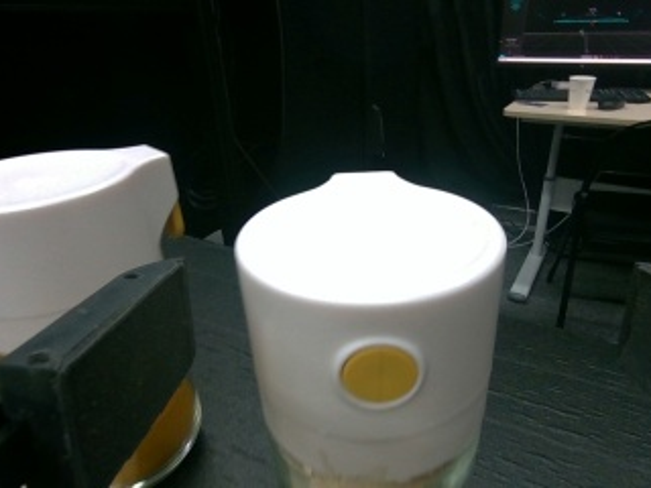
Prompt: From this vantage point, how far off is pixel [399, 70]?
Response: about 5.9 ft

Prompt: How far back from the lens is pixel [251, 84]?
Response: about 5.8 ft

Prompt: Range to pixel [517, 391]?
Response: about 1.0 ft

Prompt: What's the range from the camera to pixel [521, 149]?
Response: about 6.3 ft

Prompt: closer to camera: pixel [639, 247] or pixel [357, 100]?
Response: pixel [639, 247]

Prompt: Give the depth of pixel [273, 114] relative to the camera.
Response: about 5.8 ft

